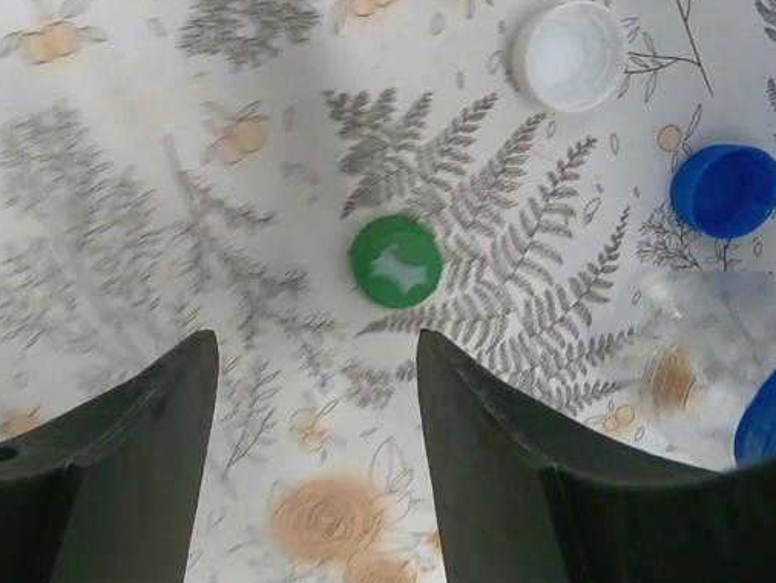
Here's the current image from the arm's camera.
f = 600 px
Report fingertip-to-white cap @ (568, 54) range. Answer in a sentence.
From the end effector fingertips to the white cap @ (568, 54) it is 11.8 centimetres.

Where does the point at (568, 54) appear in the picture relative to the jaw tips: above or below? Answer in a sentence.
The point at (568, 54) appears above the jaw tips in the picture.

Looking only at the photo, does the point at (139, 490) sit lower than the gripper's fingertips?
Yes.

